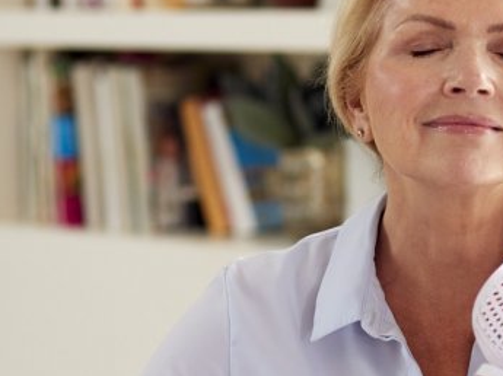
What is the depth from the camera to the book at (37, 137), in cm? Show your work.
Edge pixels: (33, 52), (37, 222)
True size across the view: about 32.6 cm
Size in the image = sqrt((37 - 33)^2 + (222 - 52)^2) = 170 px
Focal length: about 1850 px
Distance = focal length * true size / size in the image = 1850 * 32.6 / 170 = 354.8 cm
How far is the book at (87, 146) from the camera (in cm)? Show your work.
Edge pixels: (81, 62), (94, 230)
True size across the view: about 31.7 cm
Size in the image = sqrt((94 - 81)^2 + (230 - 62)^2) = 169 px
Distance = focal length * true size / size in the image = 1850 * 31.7 / 169 = 347.0 cm
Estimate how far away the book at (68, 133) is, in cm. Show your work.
Edge pixels: (58, 60), (71, 226)
True size across the view: about 31.6 cm
Size in the image = sqrt((71 - 58)^2 + (226 - 60)^2) = 167 px
Distance = focal length * true size / size in the image = 1850 * 31.6 / 167 = 350.1 cm
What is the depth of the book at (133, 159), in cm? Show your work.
Edge pixels: (128, 66), (144, 234)
True size across the view: about 30.9 cm
Size in the image = sqrt((144 - 128)^2 + (234 - 66)^2) = 169 px
Distance = focal length * true size / size in the image = 1850 * 30.9 / 169 = 338.3 cm
